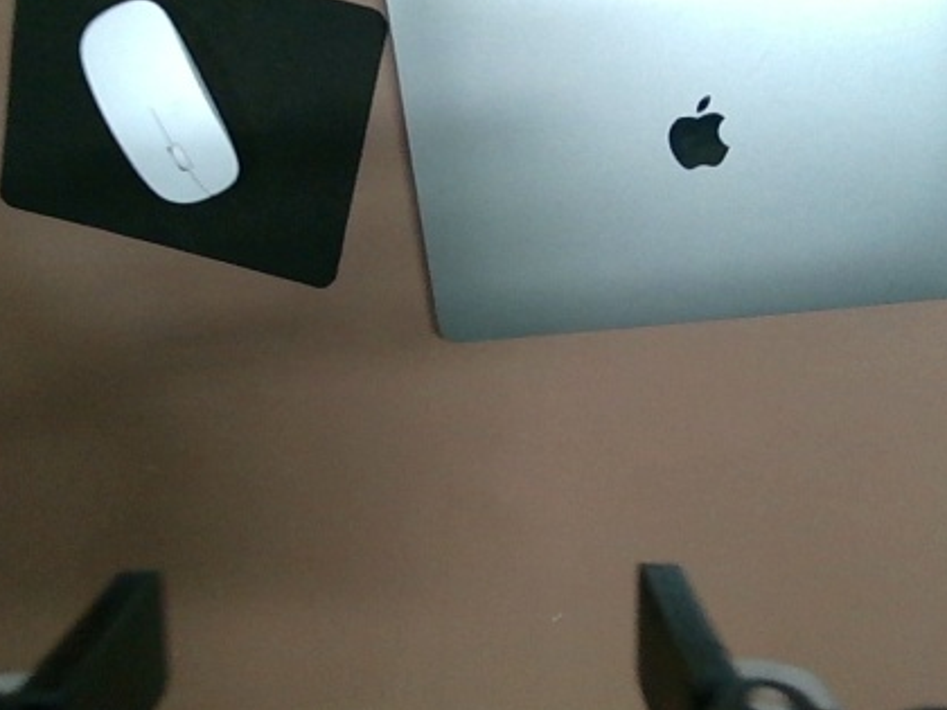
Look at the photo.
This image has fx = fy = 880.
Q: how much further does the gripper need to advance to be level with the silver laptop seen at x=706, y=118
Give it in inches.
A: About 11.8 inches
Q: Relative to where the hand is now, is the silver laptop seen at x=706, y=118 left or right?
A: Right
